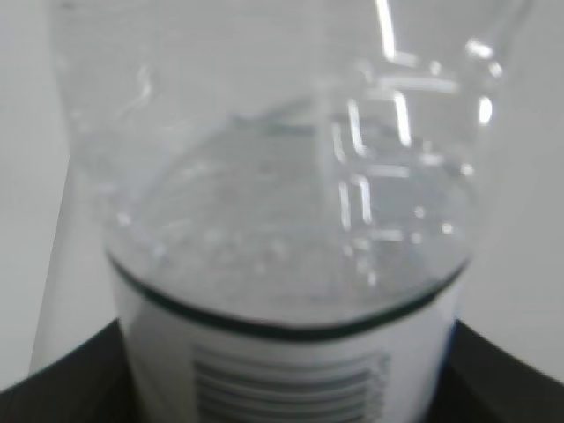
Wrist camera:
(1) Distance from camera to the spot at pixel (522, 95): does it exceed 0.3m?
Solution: yes
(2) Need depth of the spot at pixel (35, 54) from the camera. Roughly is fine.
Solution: It's 0.48m away.
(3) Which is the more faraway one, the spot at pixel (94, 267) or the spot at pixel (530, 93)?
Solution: I think the spot at pixel (94, 267).
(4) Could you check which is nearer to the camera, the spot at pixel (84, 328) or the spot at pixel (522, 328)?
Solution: The nearer one is the spot at pixel (522, 328).
